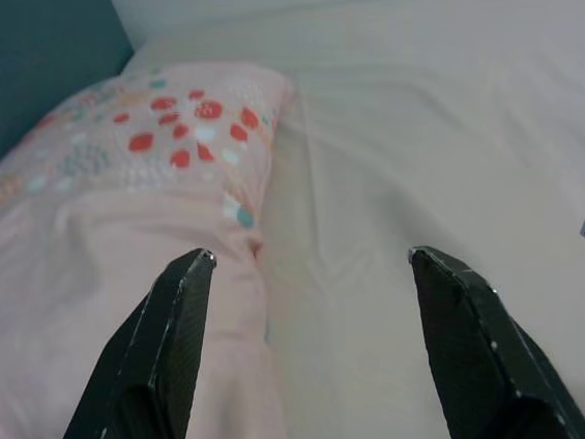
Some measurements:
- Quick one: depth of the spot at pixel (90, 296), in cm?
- Around 32.8 centimetres.
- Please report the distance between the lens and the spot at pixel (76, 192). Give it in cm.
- Around 40.9 centimetres.
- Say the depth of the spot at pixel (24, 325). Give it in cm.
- Around 31.9 centimetres.
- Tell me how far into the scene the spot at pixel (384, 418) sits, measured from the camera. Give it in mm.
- Around 350 millimetres.
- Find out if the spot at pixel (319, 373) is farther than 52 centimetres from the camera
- No.
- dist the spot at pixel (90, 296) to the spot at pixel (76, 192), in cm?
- Around 13.0 centimetres.
